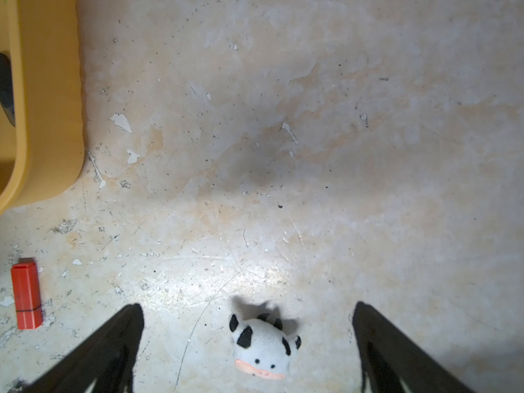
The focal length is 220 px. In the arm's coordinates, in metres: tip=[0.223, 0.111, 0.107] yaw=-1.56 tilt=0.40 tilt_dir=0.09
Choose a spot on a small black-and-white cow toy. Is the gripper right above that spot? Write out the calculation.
Small black-and-white cow toy: at (265, 349)
Where the gripper would land: (243, 247)
Offset right in the picture ≈ 0.019 m
Offset up in the picture ≈ -0.072 m
Picture right, in the arm's axes = (cos(yaw), sin(yaw)) = (cos(-1.56), sin(-1.56)) = (0.011, -1.000)
Picture up, in the arm's axes = (-sin(yaw), cos(yaw)) = (1.000, 0.011)
Move = offset right · picture right + offset up · picture up = 0.019 · (0.011, -1.000) + (-0.072) · (1.000, 0.011) = (-0.072, -0.020) m
New position = tip + move = (0.223, 0.111) + (-0.072, -0.020) = (0.151, 0.091) m
Length of the move = √((-0.072)² + (-0.020)²) = 0.075 m
Lined up (within 0.02 m)? 0.075 ≥ 0.02, so no
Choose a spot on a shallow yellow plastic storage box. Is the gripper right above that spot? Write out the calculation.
Shallow yellow plastic storage box: at (29, 29)
Where the gripper would land: (243, 247)
Offset right in the picture ≈ -0.125 m
Offset up in the picture ≈ 0.136 m
Picture right, in the arm's axes = (cos(yaw), sin(yaw)) = (cos(-1.56), sin(-1.56)) = (0.011, -1.000)
Picture up, in the arm's axes = (-sin(yaw), cos(yaw)) = (1.000, 0.011)
Move = offset right · picture right + offset up · picture up = -0.125 · (0.011, -1.000) + 0.136 · (1.000, 0.011) = (0.135, 0.126) m
New position = tip + move = (0.223, 0.111) + (0.135, 0.126) = (0.358, 0.237) m
Length of the move = √(0.135² + 0.126²) = 0.185 m
Lined up (within 0.02 m)? 0.185 ≥ 0.02, so no
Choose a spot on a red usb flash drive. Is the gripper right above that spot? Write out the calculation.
Red usb flash drive: at (25, 283)
Where the gripper would land: (243, 247)
Offset right in the picture ≈ -0.191 m
Offset up in the picture ≈ -0.031 m
Picture right, in the arm's axes = (cos(yaw), sin(yaw)) = (cos(-1.56), sin(-1.56)) = (0.011, -1.000)
Picture up, in the arm's axes = (-sin(yaw), cos(yaw)) = (1.000, 0.011)
Move = offset right · picture right + offset up · picture up = -0.191 · (0.011, -1.000) + (-0.031) · (1.000, 0.011) = (-0.033, 0.191) m
New position = tip + move = (0.223, 0.111) + (-0.033, 0.191) = (0.190, 0.302) m
Length of the move = √((-0.033)² + 0.191²) = 0.194 m
Lined up (within 0.02 m)? 0.194 ≥ 0.02, so no
